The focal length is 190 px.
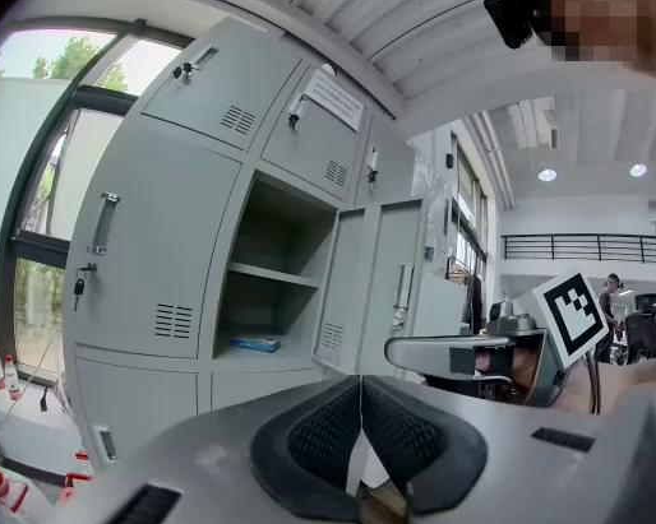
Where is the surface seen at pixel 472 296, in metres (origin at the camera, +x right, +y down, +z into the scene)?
(1.623, 0.365, 1.783)

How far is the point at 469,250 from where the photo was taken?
10.092ft

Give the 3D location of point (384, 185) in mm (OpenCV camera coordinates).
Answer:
(199, -282, 662)

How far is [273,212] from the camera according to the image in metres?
0.705

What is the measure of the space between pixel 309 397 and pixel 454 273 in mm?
2407

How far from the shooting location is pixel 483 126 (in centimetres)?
267.8

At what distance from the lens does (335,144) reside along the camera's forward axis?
1.764 ft

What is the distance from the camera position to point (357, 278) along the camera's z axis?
17.22 inches

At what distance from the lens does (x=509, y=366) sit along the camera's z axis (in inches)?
3.67

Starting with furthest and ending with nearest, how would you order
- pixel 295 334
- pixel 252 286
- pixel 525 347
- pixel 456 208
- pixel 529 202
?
1. pixel 529 202
2. pixel 456 208
3. pixel 252 286
4. pixel 295 334
5. pixel 525 347

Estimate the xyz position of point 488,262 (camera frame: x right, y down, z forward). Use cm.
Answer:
(382.0, -8.2, 371.3)

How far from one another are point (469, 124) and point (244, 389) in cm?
473.0

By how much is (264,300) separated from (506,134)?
5224mm

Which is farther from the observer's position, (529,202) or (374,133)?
(529,202)

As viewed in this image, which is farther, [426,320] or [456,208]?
[456,208]

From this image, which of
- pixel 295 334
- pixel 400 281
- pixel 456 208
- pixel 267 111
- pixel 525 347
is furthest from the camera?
pixel 456 208

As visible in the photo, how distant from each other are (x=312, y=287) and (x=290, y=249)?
0.942 feet

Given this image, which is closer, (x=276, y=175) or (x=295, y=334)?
(x=276, y=175)

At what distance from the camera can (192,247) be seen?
0.338m

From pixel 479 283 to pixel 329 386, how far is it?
102.62 inches

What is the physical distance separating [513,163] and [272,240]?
18.534 feet

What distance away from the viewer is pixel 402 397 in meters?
0.070

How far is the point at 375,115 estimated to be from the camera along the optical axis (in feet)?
2.133
